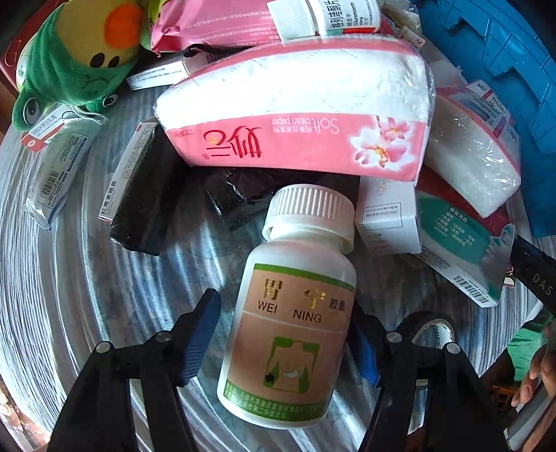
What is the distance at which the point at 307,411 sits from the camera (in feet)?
0.202

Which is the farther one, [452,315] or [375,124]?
[452,315]

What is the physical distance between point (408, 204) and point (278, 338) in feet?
0.259

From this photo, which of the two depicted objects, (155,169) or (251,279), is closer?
(251,279)

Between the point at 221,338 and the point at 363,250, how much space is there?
0.329 ft

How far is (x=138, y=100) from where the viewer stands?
161 millimetres

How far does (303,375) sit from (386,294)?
82mm

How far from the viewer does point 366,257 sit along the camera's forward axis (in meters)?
0.127

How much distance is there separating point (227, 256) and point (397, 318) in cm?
11.6

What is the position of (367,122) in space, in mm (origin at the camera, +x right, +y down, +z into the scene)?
(28, -32, 58)

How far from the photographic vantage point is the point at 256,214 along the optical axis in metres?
0.123

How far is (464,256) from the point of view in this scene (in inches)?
4.04

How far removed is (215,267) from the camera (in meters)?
0.124

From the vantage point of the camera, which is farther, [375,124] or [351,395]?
[351,395]

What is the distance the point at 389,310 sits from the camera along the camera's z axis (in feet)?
0.389

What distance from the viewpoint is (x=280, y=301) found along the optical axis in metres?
0.076

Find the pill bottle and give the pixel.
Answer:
(289, 317)

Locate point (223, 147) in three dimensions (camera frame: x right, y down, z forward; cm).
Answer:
(-2.4, -3.5, 9.2)
